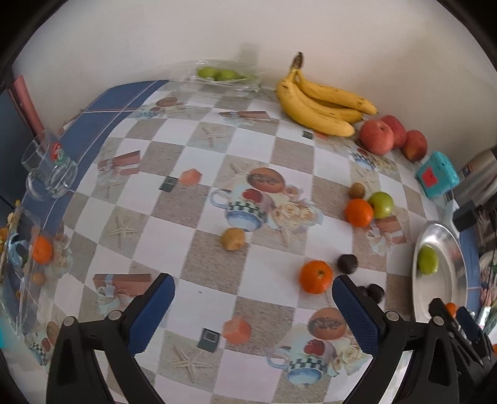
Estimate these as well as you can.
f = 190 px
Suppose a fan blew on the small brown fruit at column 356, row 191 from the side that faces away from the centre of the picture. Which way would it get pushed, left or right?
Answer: left
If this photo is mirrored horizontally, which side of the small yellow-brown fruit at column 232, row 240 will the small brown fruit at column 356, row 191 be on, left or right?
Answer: left
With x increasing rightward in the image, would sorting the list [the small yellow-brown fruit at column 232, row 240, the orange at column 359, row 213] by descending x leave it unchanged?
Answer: no
